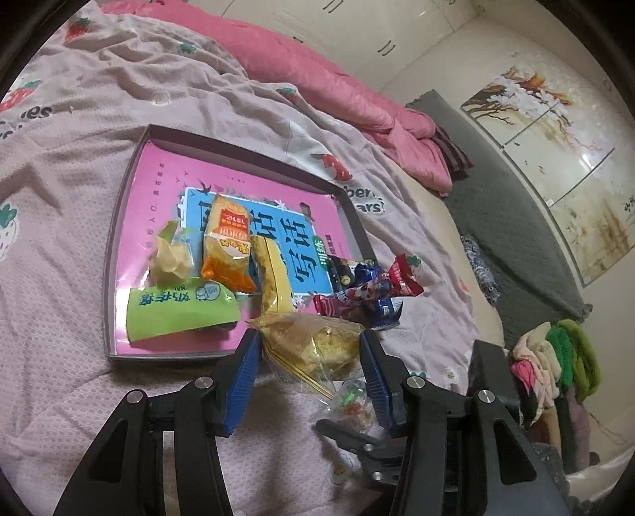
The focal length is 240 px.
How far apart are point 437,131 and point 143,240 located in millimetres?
1841

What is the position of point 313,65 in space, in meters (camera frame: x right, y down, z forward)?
(0.004, -0.665, 0.582)

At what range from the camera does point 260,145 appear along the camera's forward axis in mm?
337

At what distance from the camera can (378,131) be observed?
2.844 ft

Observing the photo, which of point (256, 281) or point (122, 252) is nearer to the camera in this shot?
point (122, 252)

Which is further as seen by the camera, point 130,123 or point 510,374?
point 130,123

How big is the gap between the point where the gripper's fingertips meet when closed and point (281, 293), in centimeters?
5.7

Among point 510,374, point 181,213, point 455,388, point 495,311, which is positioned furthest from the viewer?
point 495,311

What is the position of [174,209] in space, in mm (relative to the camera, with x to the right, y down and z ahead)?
(-126, -57, 194)

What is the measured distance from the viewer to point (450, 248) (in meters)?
0.87

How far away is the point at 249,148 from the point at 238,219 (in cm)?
17.9

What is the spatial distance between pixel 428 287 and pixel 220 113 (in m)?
0.49

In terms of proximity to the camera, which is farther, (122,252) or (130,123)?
(130,123)

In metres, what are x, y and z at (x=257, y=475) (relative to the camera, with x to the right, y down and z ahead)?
(-0.040, 0.150, 0.131)

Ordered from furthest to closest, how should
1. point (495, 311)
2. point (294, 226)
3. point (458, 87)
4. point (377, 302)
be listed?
1. point (458, 87)
2. point (495, 311)
3. point (294, 226)
4. point (377, 302)

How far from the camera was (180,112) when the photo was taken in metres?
0.24

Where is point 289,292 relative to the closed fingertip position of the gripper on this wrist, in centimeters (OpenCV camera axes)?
(-1.7, -1.9, 5.6)

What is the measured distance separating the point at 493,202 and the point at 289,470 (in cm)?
171.2

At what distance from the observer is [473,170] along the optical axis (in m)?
1.33

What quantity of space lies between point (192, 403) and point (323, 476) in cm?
17.4

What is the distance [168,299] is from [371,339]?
12.5 cm

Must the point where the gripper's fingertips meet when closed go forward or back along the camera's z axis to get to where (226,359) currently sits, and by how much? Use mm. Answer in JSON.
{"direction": "back", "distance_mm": 42}

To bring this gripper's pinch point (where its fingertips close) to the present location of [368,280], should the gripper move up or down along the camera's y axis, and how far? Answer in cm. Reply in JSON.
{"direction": "up", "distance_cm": 2.7}

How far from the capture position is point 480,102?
137.3 cm

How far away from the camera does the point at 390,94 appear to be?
2190 millimetres

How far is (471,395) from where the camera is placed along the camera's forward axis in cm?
14.3

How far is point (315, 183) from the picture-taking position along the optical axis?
34.2 centimetres
